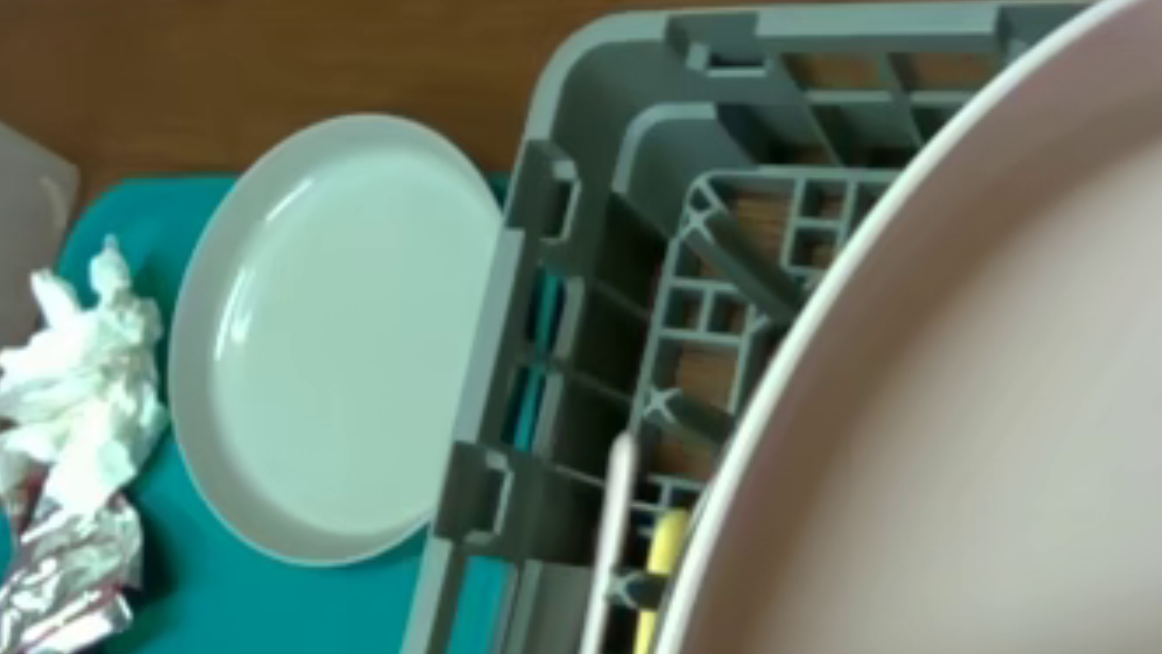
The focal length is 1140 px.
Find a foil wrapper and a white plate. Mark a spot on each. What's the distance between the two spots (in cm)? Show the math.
Foil wrapper: pixel (54, 613), depth: about 49.6 cm
White plate: pixel (334, 281), depth: about 49.7 cm
Difference across the image: about 19.1 cm
Depth difference = 49.7 - 49.6 = 0.1 cm
Total distance = sqrt(difference across the image^2 + depth difference^2) = sqrt(19.1^2 + 0.1^2) = 19.1 cm
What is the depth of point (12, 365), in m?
0.518
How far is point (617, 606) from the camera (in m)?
0.380
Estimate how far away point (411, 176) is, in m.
0.476
